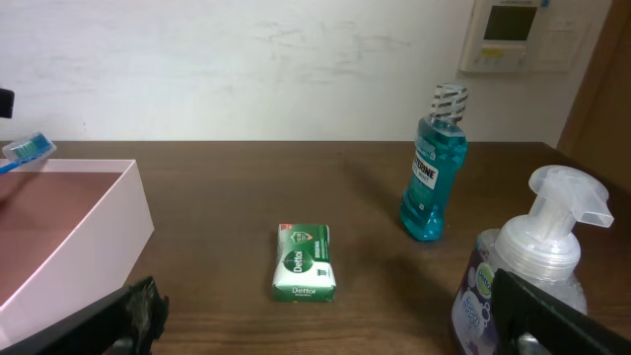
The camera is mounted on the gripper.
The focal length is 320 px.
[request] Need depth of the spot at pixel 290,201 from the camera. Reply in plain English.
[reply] I'd say 17.5 inches.
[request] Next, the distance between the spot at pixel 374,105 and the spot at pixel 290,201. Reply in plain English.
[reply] ~11.1 inches
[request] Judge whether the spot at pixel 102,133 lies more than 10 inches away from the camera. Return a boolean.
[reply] True
